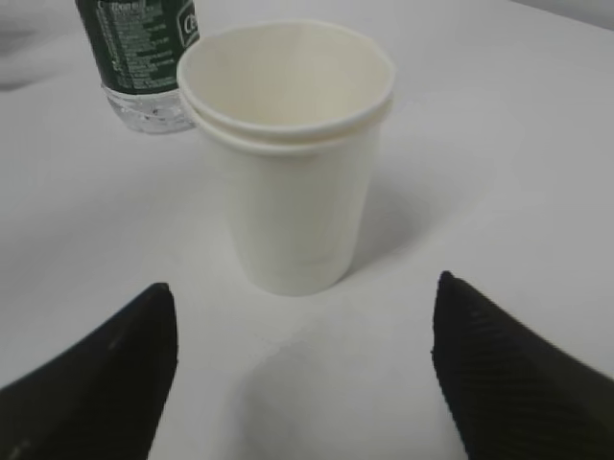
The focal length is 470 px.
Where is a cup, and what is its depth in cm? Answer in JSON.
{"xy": [291, 96], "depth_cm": 18.9}
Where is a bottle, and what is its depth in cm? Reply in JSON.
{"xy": [139, 37], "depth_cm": 23.9}
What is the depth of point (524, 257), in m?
0.208
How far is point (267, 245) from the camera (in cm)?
16.9
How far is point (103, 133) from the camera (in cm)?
28.7
